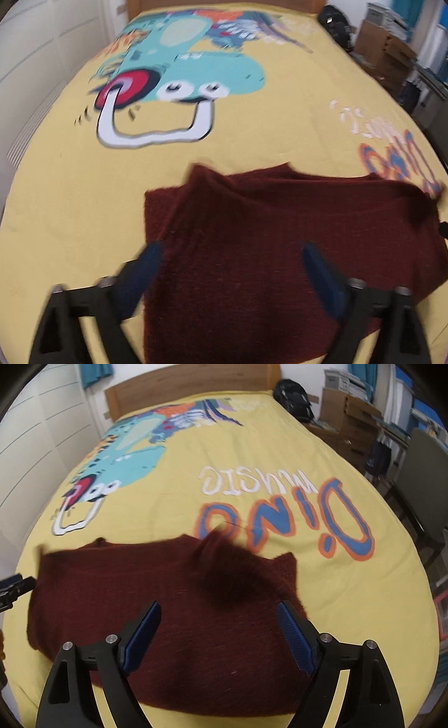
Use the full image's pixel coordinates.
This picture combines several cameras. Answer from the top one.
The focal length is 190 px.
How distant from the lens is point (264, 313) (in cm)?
16.4

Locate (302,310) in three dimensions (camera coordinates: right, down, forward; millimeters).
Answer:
(86, 141, 162)

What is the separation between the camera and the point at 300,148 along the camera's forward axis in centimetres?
30.1

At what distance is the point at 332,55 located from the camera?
698 millimetres

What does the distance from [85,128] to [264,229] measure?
41.4cm

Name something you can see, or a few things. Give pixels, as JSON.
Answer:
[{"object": "bed", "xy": [58, 197]}]

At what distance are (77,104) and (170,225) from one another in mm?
486

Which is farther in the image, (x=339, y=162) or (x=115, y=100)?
(x=115, y=100)

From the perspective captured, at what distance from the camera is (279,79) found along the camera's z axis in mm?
438

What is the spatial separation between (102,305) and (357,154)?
411 millimetres

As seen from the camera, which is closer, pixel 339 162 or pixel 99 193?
pixel 99 193

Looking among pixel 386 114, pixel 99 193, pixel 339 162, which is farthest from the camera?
pixel 386 114

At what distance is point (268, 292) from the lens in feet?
0.580

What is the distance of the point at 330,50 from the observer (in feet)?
2.395

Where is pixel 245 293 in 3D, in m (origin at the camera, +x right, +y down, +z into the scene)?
(0.023, 0.117, 0.176)

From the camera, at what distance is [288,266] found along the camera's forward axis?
0.192 metres

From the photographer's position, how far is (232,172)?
27.2 centimetres

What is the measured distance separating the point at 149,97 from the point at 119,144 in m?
0.144
